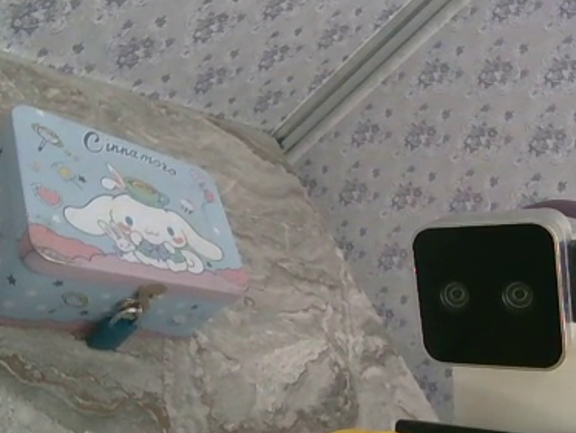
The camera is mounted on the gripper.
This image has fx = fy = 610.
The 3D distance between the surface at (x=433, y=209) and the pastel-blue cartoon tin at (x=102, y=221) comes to 51.4 centimeters.
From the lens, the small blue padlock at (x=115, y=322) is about 42.9 centimeters away.
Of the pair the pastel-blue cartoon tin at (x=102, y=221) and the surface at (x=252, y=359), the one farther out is the surface at (x=252, y=359).
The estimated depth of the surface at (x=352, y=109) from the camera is 90.1 centimeters.
